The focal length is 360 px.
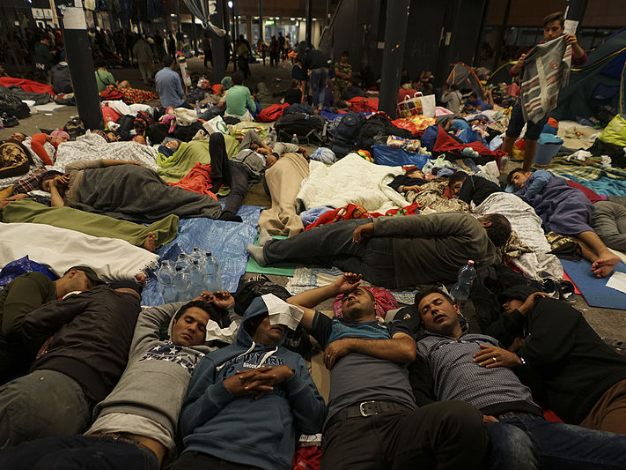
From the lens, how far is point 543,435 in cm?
163

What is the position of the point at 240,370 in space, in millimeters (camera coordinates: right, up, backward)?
(-378, -710, -1868)

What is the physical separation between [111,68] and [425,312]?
1887 cm

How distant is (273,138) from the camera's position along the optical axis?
652 cm

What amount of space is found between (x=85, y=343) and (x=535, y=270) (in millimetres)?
3567

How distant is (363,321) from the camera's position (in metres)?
2.35

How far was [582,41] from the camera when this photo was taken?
15438mm

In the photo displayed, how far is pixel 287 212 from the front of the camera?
3.99 meters

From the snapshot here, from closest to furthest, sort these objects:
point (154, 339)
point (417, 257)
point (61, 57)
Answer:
point (154, 339) < point (417, 257) < point (61, 57)

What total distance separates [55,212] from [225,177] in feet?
6.49

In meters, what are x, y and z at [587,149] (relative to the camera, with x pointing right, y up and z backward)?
(5.00, 1.56, -6.53)

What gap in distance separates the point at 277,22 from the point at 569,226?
28.9 m

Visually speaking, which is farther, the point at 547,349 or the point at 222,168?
the point at 222,168

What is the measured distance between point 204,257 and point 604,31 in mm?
18749

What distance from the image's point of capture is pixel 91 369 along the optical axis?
189 cm

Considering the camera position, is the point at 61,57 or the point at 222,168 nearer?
the point at 222,168

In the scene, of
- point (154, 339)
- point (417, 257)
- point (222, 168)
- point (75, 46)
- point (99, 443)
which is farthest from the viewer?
point (75, 46)

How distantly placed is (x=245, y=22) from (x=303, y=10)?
5392 millimetres

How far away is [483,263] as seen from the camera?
10.1ft

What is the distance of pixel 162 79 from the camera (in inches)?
305

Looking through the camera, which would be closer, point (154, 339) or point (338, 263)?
point (154, 339)

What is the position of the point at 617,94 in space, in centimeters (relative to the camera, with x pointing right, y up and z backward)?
(642, 295, -757)

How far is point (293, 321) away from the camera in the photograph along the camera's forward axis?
7.37ft
